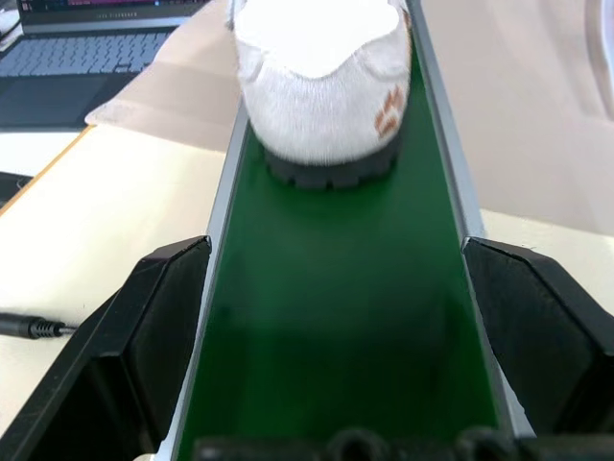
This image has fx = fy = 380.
[request] Which object, the knit-toed cream shoe at pixel (321, 83) or the spot at (31, 185), has more distance to the camera? Tell me briefly.
[reply] Farther: the spot at (31, 185)
[request] Estimate the camera's range to the spot at (466, 219). (in cm) Tell me briefly.
[reply] Maybe 17 cm.
[request] Work out how far the green conveyor belt at pixel (336, 326) is from the camera's viewpoint. (in cm) Answer in a sentence.
[reply] I'd say 11 cm.
[request] Can you estimate how far the green conveyor belt at pixel (336, 326) is from the knit-toed cream shoe at pixel (321, 83), in cm? Answer in a sentence.
[reply] That's roughly 7 cm.
[request] Depth reading at the spot at (337, 132), in cm? Answer in a sentence.
[reply] That's 12 cm.
[request] please estimate depth for the spot at (121, 259)
(in cm) Tell me briefly.
[reply] Depth: 20 cm.
[request] Less than 38 cm from the camera: is that where the spot at (113, 151) is?
[reply] yep
[request] I'm trying to figure out if the spot at (327, 41) or the spot at (76, 348) is closer to the camera. Which? Answer in a sentence.
[reply] The spot at (76, 348) is closer to the camera.
